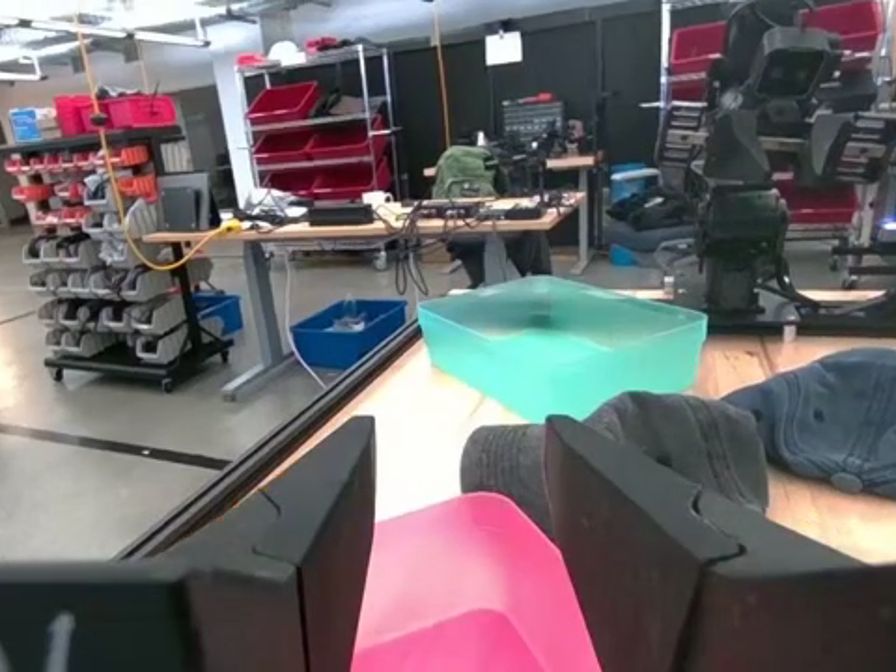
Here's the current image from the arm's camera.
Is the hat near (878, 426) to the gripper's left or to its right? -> right
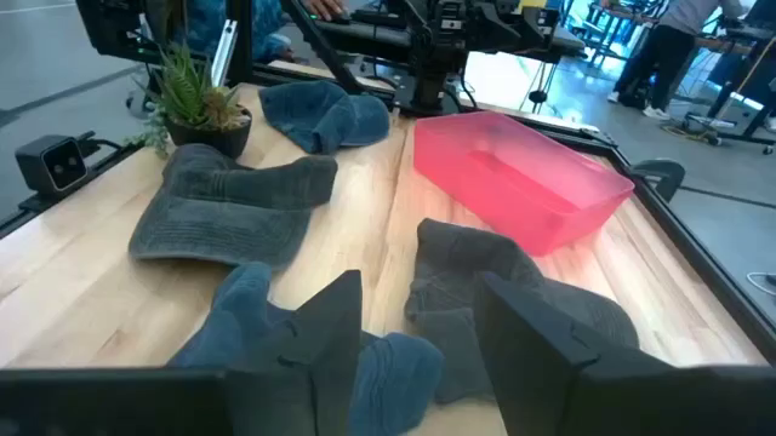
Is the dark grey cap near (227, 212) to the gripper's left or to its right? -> left
